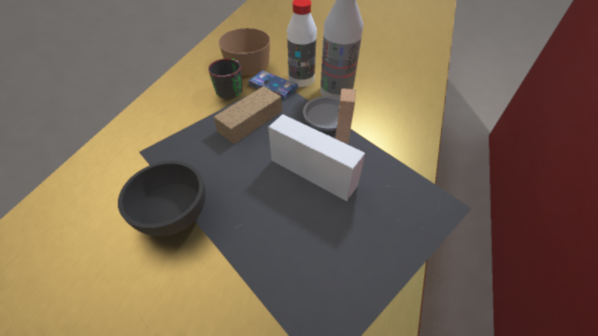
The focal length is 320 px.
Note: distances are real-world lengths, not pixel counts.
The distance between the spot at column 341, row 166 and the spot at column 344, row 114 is 3 inches.
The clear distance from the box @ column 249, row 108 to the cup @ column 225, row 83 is 2 inches.
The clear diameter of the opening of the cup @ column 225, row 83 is 2 inches.
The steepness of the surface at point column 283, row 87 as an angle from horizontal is 0°.
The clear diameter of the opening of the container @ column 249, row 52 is 4 inches.
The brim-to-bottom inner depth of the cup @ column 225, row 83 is 2 inches.
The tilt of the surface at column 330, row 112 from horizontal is 0°.
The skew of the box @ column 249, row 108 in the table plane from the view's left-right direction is 48°.
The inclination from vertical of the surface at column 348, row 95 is 90°.
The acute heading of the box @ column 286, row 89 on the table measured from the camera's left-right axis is 34°.
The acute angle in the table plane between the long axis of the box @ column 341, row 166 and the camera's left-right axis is 35°.
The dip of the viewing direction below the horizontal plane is 50°.
